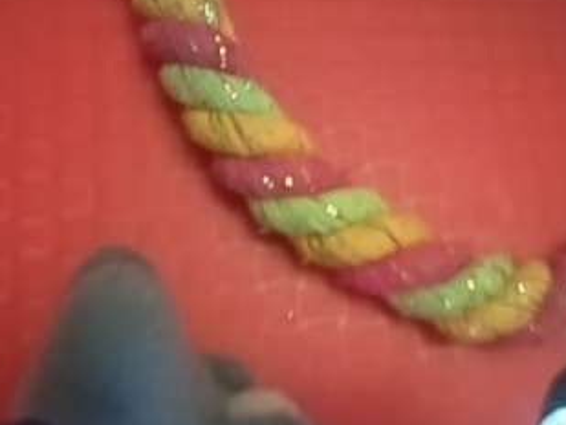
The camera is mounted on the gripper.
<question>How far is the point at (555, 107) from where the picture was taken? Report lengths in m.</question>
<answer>0.14 m</answer>
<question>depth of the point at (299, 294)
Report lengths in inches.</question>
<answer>5 in</answer>
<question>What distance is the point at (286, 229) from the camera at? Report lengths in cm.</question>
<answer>12 cm</answer>
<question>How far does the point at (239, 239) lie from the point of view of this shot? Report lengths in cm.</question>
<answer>13 cm</answer>
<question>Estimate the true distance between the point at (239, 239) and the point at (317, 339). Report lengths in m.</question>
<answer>0.03 m</answer>
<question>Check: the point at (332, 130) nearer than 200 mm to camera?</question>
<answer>yes</answer>
